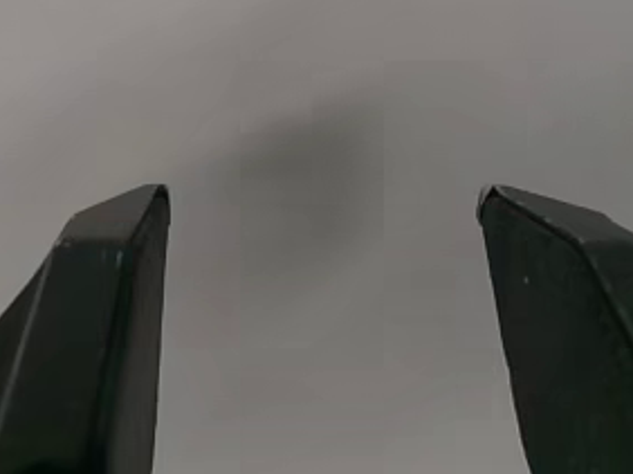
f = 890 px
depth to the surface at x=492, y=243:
11 cm
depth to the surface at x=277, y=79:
12 cm
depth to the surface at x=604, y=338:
7 cm
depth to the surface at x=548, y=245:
9 cm
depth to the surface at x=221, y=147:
12 cm
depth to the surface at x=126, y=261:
8 cm
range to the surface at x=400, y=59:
12 cm
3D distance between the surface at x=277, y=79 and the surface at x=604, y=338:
6 cm
